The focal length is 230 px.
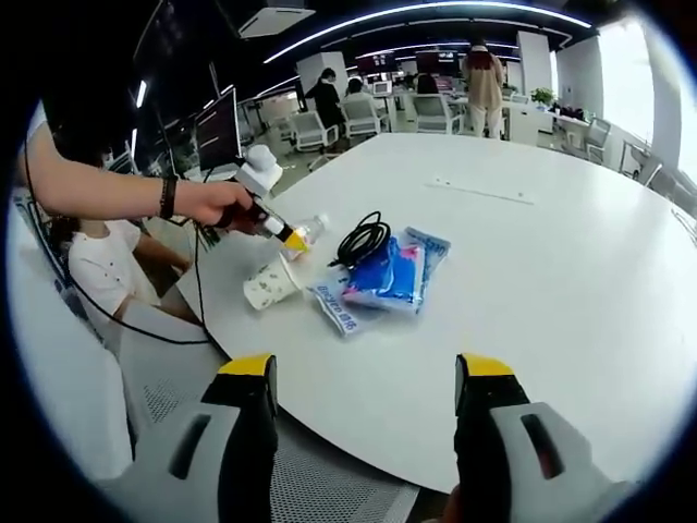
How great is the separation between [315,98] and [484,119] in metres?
2.248

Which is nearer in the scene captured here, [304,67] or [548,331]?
[548,331]

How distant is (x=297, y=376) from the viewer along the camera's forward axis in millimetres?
253

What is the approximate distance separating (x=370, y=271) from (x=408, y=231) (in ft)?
0.377

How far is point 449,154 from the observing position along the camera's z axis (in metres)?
0.730

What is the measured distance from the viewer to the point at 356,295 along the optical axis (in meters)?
0.289

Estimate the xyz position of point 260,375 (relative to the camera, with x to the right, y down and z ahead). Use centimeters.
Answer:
(-4.3, 5.3, 8.4)

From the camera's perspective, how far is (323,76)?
8.704ft

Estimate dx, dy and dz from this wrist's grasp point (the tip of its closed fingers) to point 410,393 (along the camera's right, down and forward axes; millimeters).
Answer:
(44, 96, 86)

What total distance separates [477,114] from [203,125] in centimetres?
268.0

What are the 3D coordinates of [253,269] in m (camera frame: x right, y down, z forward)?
(-0.218, 0.032, 0.440)

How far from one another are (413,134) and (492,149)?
0.436m

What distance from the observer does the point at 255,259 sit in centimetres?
46.2

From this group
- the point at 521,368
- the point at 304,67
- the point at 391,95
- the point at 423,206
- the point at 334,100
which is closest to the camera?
the point at 521,368

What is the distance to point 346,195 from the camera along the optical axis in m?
0.603

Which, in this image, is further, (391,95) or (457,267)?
(391,95)

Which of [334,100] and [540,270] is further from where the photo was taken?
[334,100]

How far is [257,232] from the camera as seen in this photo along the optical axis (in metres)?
0.373

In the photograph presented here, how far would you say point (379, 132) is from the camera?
2719 mm

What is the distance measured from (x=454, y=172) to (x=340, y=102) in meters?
2.706

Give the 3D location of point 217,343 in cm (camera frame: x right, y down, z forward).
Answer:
(-24.0, 15.2, 31.5)

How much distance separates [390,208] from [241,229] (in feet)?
1.037

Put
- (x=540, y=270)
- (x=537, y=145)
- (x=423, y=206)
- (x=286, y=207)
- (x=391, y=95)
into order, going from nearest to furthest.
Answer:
1. (x=540, y=270)
2. (x=423, y=206)
3. (x=286, y=207)
4. (x=537, y=145)
5. (x=391, y=95)

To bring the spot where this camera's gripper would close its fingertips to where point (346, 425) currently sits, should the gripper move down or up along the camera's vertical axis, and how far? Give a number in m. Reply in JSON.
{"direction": "down", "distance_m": 0.129}

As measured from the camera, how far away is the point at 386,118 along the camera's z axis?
3.008 metres

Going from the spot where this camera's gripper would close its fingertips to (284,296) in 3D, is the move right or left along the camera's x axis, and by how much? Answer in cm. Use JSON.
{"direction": "left", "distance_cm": 12.7}

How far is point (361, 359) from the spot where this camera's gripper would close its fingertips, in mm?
151
